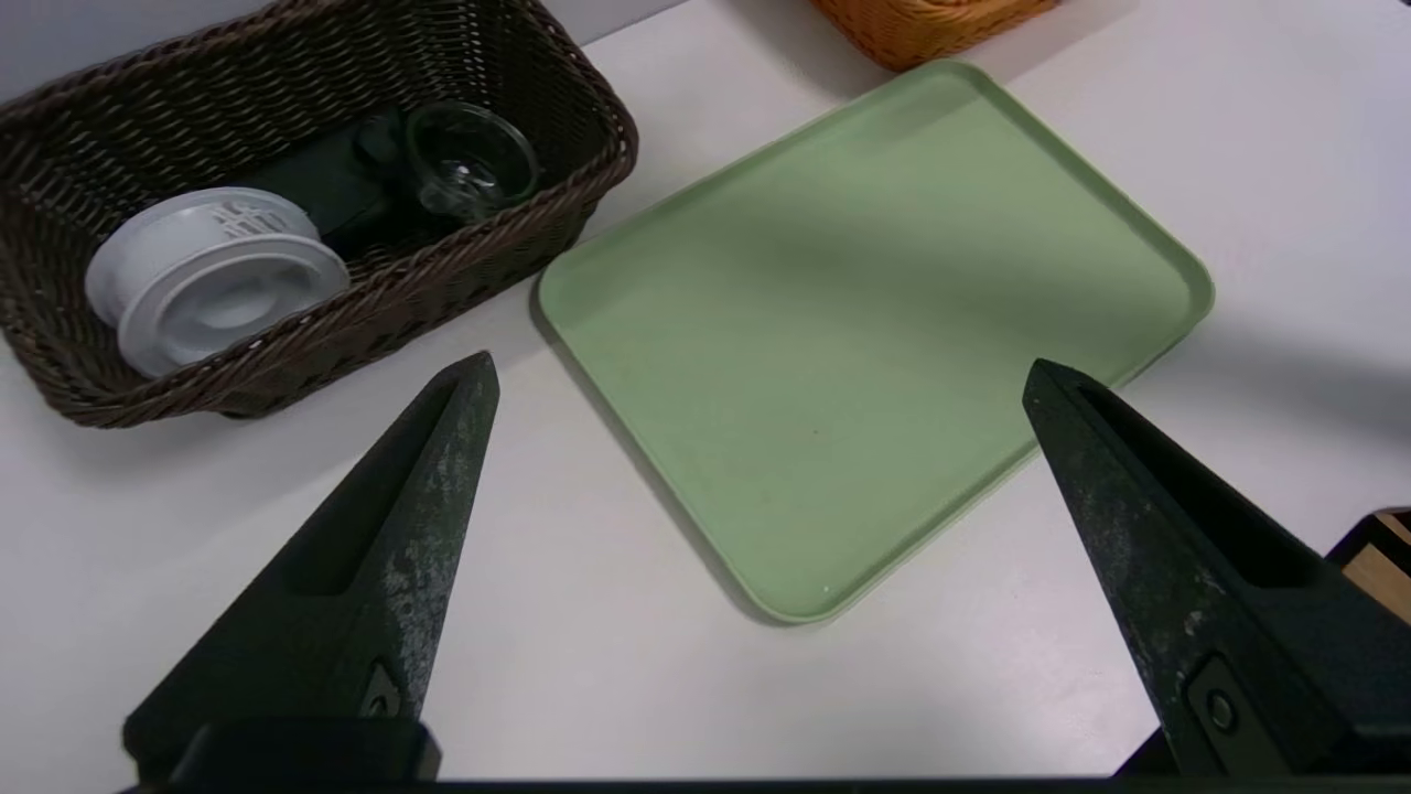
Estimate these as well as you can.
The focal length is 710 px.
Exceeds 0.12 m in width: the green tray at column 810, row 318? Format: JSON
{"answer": true}

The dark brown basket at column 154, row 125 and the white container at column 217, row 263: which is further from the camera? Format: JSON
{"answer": "dark brown basket"}

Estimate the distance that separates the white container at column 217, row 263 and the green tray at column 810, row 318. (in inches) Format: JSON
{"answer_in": 12.5}

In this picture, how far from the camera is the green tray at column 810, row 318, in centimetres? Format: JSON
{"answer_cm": 44.9}

